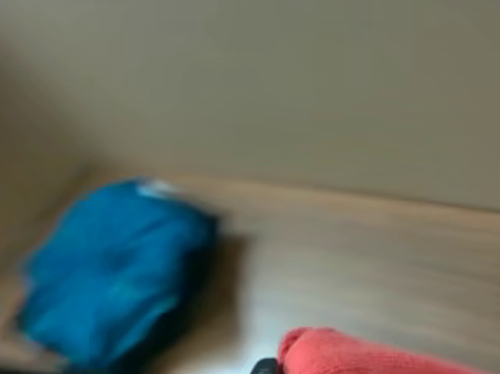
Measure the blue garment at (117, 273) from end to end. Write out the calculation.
True span ≈ 23.8 cm
Endpoints: (70, 359), (163, 193)
Span in pixels = sqrt((163 - 70)^2 + (359 - 193)^2) = 190 px
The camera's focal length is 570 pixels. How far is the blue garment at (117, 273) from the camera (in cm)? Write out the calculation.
Distance from the camera = focal length * true span / span in pixels = 570 * 23.8 / 190 = 71.4 cm
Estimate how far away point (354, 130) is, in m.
0.692
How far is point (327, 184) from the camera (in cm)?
81.7
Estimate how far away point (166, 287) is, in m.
0.662
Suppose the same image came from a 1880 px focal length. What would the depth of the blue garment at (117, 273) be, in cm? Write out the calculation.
Distance from the camera = focal length * true span / span in pixels = 1880 * 23.8 / 190 = 235.5 cm
